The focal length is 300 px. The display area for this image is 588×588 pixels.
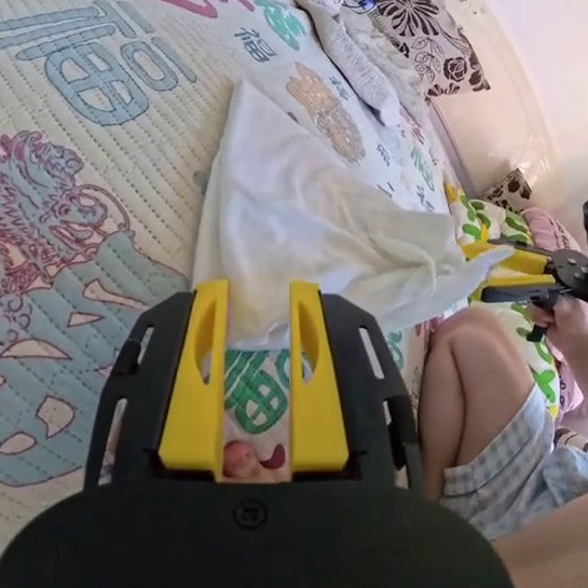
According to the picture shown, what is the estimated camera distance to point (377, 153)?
593 mm

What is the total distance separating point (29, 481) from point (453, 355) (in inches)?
22.65

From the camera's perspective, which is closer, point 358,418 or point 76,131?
point 358,418

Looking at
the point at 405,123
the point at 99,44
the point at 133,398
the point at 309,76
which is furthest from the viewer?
the point at 405,123

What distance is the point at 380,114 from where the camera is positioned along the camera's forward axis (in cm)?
67.7

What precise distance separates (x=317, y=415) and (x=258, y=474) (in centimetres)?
22.2

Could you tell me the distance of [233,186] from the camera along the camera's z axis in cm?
24.8

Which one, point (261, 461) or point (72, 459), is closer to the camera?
point (72, 459)

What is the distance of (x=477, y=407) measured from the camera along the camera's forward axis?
425 mm

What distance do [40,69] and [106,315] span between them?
0.677ft

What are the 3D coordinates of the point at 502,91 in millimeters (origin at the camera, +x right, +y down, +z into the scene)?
(1291, -1167, 1315)

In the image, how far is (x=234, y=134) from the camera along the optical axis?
0.268 meters

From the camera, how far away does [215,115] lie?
0.269m

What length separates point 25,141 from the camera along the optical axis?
0.132 metres

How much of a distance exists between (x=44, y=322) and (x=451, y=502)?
1.835 feet

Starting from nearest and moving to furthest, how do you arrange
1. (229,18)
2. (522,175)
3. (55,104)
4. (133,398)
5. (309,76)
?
1. (133,398)
2. (55,104)
3. (229,18)
4. (309,76)
5. (522,175)

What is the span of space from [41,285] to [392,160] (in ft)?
2.397

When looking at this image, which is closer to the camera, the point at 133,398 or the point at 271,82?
the point at 133,398

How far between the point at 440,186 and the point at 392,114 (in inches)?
17.39

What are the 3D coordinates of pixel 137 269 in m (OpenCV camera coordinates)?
(-0.106, -0.016, 0.186)

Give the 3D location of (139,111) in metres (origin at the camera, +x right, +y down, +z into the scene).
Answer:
(-0.129, -0.155, 0.206)

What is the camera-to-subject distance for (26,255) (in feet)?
0.427

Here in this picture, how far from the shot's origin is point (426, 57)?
1.105 meters
